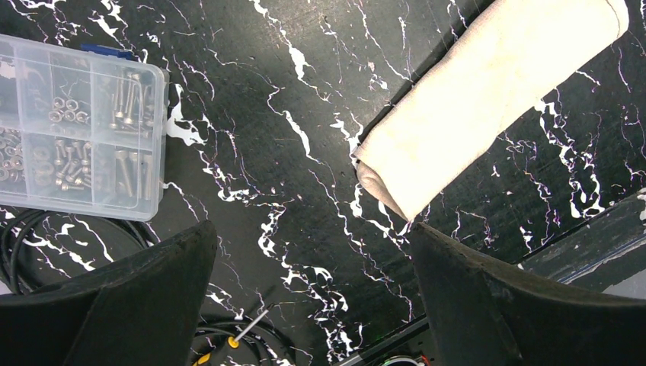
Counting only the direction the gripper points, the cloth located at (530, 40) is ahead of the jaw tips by 8 inches.
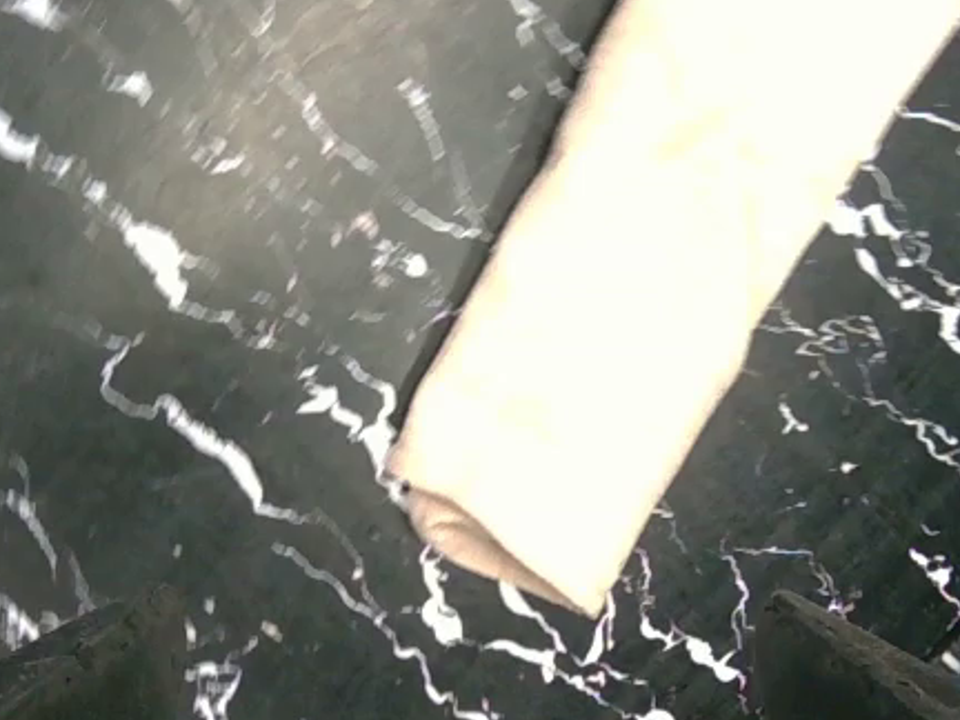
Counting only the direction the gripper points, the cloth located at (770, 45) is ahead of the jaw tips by 9 inches.
